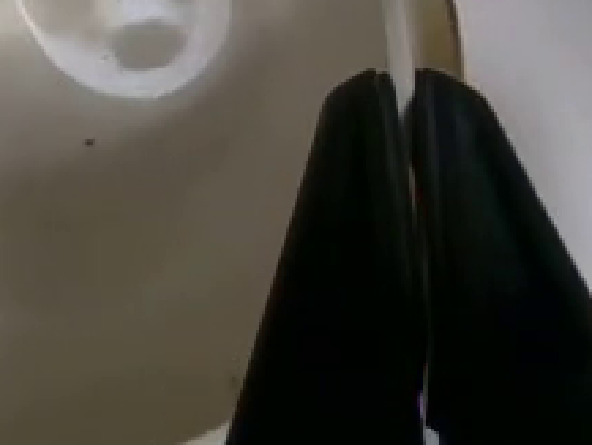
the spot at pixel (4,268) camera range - 7.6 in.
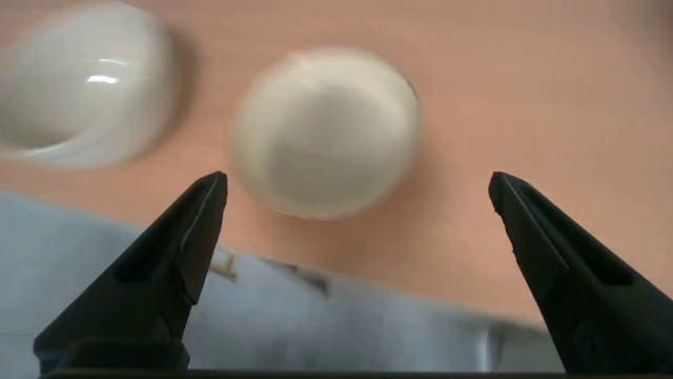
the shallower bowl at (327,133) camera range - 10.6 in.
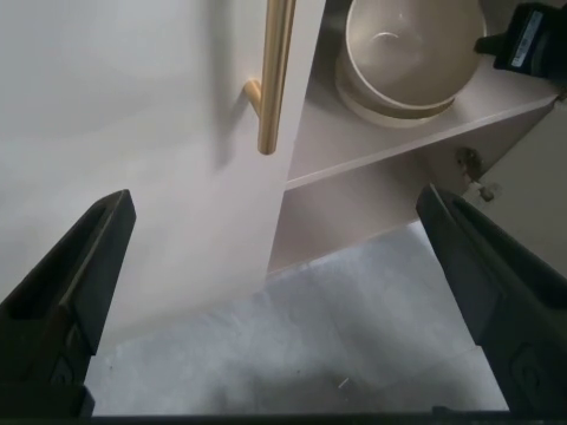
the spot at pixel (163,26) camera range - 6.2 in.
